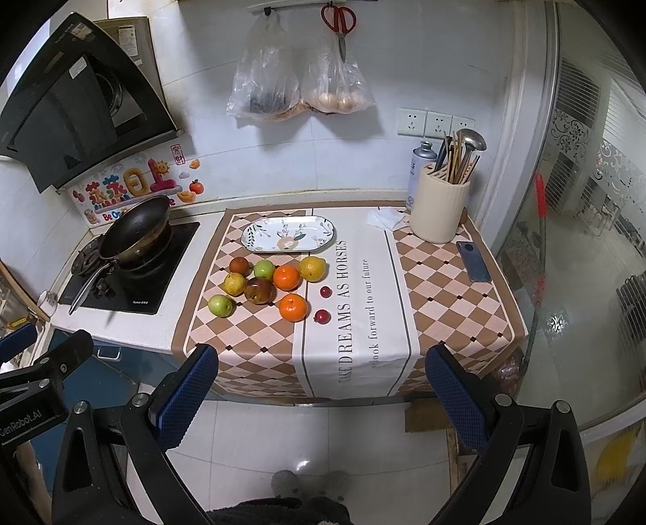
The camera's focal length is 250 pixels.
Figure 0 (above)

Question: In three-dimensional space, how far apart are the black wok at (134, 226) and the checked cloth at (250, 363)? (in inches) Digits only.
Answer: 27.5

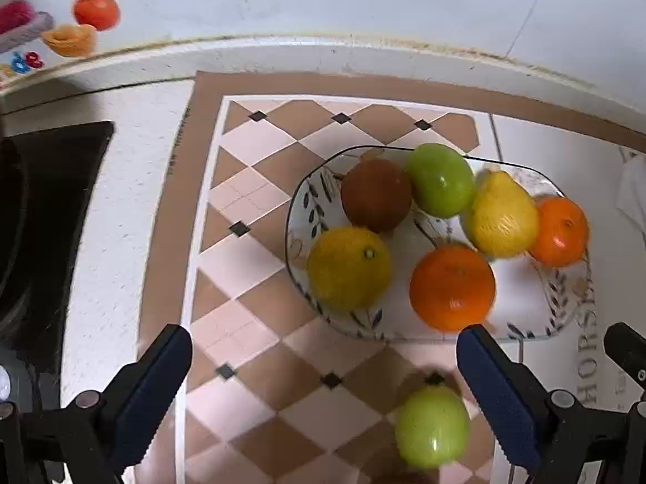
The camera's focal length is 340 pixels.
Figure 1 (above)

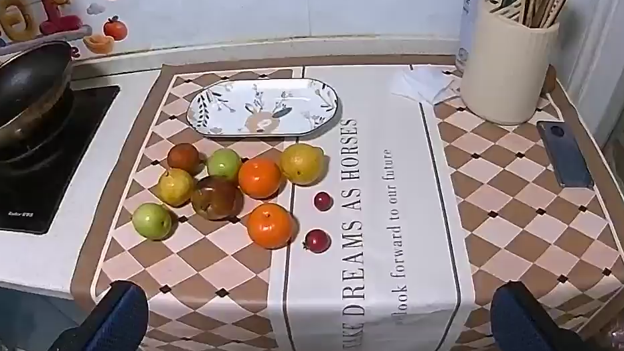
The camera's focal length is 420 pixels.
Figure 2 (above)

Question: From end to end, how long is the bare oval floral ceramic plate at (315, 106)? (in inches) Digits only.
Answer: 11.3

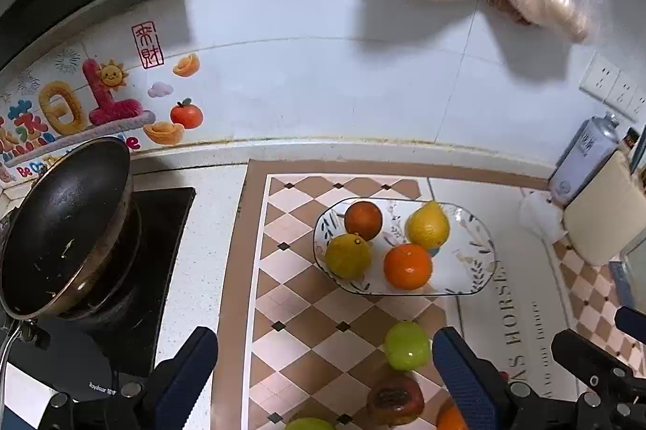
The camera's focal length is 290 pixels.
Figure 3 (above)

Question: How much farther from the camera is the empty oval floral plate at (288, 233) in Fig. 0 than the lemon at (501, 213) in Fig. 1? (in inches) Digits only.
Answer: 20.7

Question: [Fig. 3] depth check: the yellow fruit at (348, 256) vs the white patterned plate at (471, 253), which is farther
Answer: white patterned plate

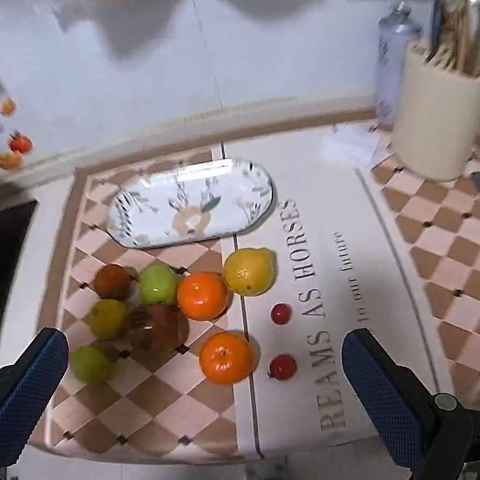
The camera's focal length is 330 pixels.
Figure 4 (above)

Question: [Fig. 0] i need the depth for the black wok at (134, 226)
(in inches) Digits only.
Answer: 29.1

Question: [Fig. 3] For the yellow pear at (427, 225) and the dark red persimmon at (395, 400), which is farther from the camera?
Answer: yellow pear

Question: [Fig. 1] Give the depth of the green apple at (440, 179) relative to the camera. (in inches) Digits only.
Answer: 9.6

